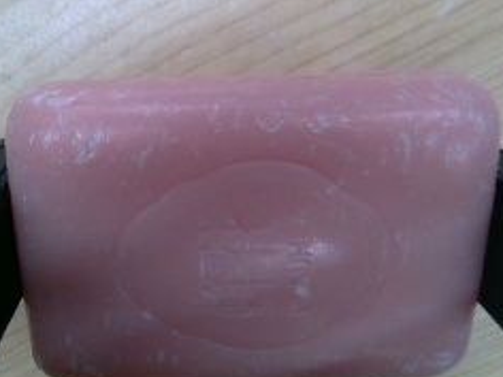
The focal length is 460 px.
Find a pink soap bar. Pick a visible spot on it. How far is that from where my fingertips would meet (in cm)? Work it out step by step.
Where the fingertips would meet: pixel (229, 182), depth ≈ 11.4 cm
Pink soap bar: pixel (254, 209), depth ≈ 7.1 cm
Forward = object depth - fingertip depth = 7.1 - 11.4 = -4.3 cm
Right of the fingertips ≈ 0.0 cm
Down from the fingertips ≈ 0.1 cm
Total distance = √(forward² + right² + down²) = √((-4.3)² + 0.0² + 0.1²) = 4.3 cm
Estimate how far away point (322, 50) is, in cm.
11.1
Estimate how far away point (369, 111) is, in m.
0.068
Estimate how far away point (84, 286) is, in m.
0.076
